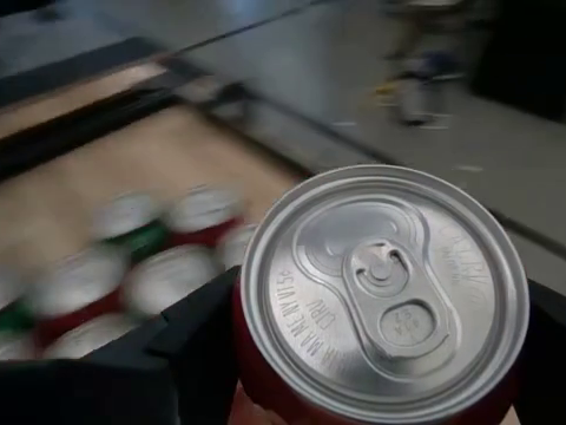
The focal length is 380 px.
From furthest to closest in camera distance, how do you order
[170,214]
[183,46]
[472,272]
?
[183,46] → [170,214] → [472,272]

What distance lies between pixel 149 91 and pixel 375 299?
0.711m

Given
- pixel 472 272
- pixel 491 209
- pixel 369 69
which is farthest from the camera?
pixel 369 69

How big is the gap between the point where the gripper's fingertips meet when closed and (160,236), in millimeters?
245

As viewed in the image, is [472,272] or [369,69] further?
[369,69]

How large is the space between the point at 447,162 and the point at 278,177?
1.589m

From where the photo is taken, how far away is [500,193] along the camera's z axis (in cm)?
169.5

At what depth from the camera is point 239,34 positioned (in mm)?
3143

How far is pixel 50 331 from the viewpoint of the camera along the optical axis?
0.264 m

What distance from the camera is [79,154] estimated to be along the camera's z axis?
1.974ft

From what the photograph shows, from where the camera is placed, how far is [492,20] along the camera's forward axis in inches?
80.43

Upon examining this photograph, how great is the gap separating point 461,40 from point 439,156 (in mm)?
1402

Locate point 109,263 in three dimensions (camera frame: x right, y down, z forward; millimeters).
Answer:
(-125, 37, 292)

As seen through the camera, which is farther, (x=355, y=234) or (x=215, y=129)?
(x=215, y=129)

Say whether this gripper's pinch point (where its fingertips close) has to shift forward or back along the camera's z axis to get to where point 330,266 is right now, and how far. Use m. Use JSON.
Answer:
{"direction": "back", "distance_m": 0.032}

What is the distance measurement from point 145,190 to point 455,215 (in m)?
0.507

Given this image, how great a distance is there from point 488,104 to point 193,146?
2214 millimetres

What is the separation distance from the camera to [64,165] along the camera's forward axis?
583mm

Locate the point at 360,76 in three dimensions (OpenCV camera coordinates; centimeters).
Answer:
(52.7, -92.3, 256.4)

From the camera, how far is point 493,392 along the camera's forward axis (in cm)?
6.1

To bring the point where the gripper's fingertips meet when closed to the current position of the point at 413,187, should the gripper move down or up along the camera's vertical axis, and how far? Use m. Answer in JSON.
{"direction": "up", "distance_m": 0.024}

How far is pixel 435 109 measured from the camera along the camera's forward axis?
2219 mm

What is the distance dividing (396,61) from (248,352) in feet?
9.481

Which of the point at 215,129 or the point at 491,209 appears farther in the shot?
the point at 491,209

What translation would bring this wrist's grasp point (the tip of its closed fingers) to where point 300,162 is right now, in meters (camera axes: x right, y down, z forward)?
(0.003, -0.087, 0.419)

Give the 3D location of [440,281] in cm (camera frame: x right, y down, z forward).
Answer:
(3.0, 1.3, 7.1)

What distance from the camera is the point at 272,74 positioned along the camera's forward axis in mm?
2640
